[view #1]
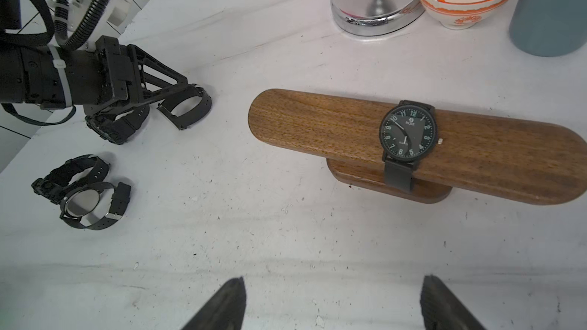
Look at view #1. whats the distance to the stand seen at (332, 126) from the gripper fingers 163 mm
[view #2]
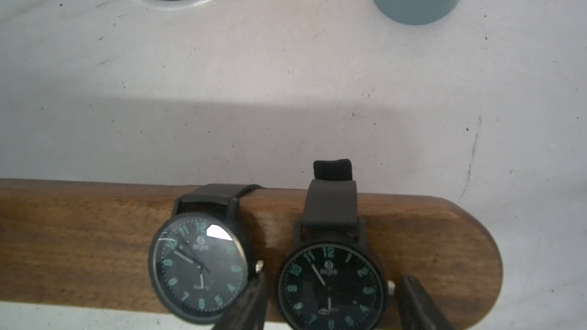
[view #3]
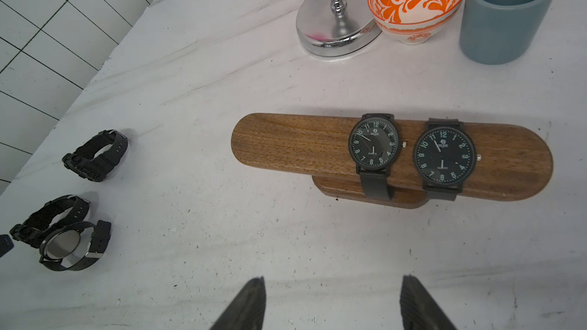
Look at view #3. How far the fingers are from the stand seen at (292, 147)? 144 mm
